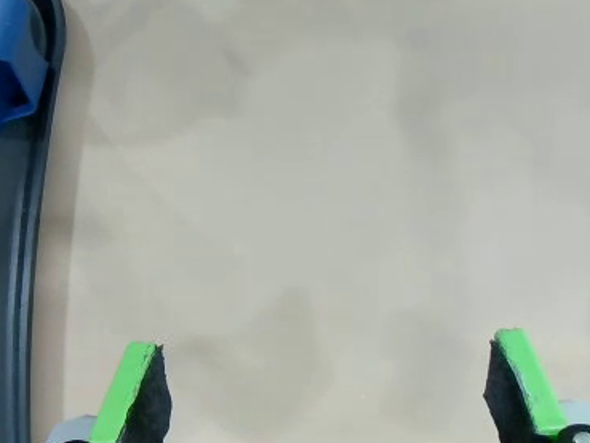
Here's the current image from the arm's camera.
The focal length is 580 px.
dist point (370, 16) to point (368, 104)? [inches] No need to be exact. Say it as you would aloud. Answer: two inches
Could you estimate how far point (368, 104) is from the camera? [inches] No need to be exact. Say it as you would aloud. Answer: eleven inches
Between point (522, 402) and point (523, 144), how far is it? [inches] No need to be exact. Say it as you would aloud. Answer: eight inches
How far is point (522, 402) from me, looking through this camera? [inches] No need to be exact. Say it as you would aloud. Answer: four inches
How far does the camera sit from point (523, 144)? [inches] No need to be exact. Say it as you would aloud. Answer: eleven inches
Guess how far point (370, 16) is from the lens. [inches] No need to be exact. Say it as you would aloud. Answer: eleven inches
